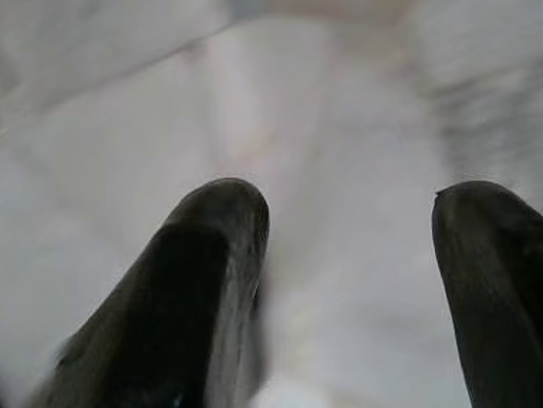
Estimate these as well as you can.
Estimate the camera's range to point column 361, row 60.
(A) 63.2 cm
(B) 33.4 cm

A

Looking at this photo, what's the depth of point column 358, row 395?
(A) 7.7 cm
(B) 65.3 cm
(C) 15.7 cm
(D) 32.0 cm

B

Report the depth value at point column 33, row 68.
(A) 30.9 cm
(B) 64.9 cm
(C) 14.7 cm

B

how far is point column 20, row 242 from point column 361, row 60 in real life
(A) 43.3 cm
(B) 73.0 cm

A

